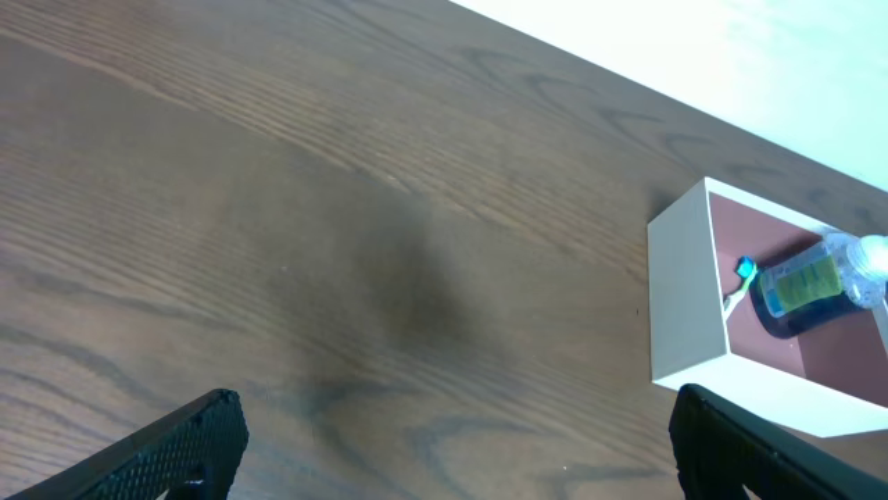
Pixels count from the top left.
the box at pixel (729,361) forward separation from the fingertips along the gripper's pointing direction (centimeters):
21.0
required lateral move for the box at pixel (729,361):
right
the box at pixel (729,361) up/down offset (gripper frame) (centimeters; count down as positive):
16.4
